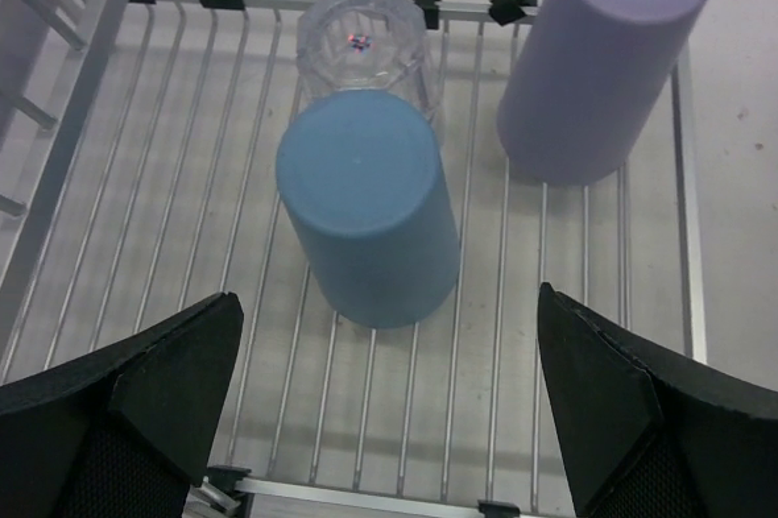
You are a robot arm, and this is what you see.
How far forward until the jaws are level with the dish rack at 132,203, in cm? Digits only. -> 19.2
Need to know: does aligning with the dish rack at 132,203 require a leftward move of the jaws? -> yes
